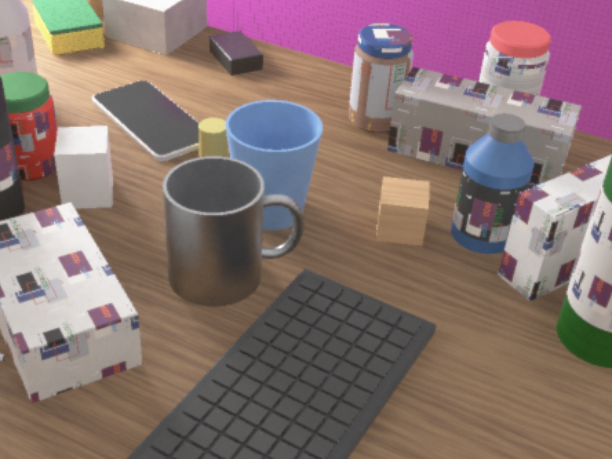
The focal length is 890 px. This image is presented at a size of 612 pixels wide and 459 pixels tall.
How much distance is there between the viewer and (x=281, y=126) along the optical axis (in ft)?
2.85

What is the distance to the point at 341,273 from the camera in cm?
81.7

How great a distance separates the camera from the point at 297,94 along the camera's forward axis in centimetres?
107.0

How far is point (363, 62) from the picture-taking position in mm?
961

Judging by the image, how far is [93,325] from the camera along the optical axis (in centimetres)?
66.4

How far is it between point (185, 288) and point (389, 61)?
1.158 feet

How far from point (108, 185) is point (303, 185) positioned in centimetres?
19.2

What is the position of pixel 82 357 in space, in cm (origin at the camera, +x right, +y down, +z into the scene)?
(-17.2, 9.8, 67.5)

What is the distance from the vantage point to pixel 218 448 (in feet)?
2.08

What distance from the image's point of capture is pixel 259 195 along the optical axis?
735mm

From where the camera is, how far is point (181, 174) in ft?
2.52

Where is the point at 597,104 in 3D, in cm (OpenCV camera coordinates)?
(42.9, -18.4, 132.3)

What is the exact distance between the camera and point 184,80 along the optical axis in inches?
42.61

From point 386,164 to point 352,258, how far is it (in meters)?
0.17

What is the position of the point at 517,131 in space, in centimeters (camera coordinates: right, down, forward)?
(18.6, -8.6, 78.7)
